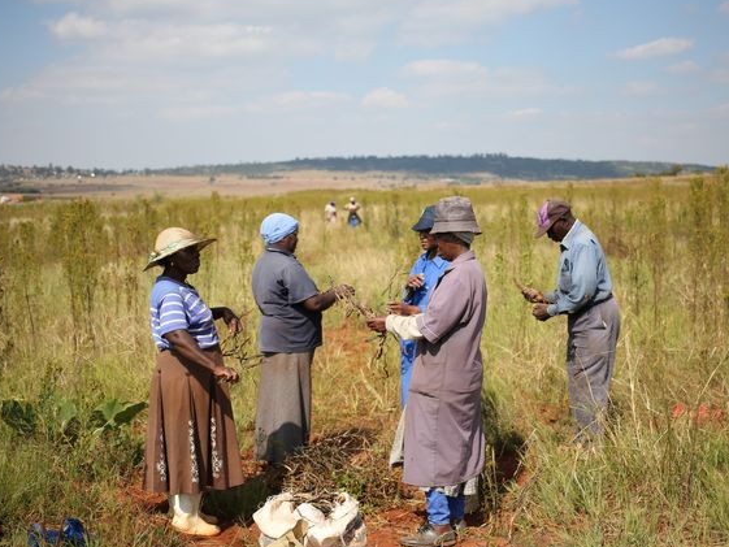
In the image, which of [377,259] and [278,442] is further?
[377,259]

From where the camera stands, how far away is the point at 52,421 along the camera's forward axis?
4.83 metres

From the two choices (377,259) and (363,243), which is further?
(363,243)

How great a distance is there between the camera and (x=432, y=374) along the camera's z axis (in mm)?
3717

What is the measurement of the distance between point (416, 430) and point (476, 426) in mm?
352

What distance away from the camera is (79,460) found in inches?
181

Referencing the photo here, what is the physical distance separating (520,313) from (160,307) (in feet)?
17.4

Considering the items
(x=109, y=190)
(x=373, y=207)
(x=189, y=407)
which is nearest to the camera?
(x=189, y=407)

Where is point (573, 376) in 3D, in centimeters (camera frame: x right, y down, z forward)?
(144, 71, 468)

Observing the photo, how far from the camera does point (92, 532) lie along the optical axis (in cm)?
384

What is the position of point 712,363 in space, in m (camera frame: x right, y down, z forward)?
(3.09, 0.80, 6.04)

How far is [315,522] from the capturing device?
3362 mm

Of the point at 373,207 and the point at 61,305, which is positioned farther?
the point at 373,207

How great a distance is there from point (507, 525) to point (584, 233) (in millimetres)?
1946

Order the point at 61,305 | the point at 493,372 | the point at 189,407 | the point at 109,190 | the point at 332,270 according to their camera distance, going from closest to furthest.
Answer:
the point at 189,407
the point at 493,372
the point at 61,305
the point at 332,270
the point at 109,190

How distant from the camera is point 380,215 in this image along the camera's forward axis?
22.6m

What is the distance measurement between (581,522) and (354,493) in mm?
1448

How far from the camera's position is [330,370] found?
7.02 metres

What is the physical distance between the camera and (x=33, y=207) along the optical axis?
24743 millimetres

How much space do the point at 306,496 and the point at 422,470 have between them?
25.7 inches

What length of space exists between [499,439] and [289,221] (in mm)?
2424

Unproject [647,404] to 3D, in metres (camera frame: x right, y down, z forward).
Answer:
(1.72, 0.79, 4.12)

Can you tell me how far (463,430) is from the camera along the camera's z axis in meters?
3.75
